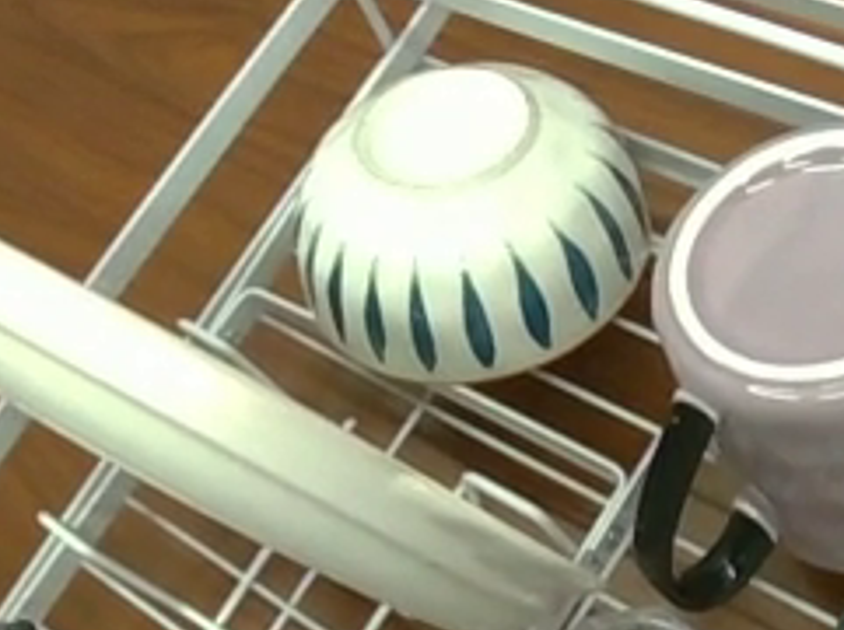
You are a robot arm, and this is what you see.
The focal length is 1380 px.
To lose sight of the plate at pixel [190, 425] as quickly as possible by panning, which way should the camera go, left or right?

Right.

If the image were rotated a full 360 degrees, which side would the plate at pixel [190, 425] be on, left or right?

Left.

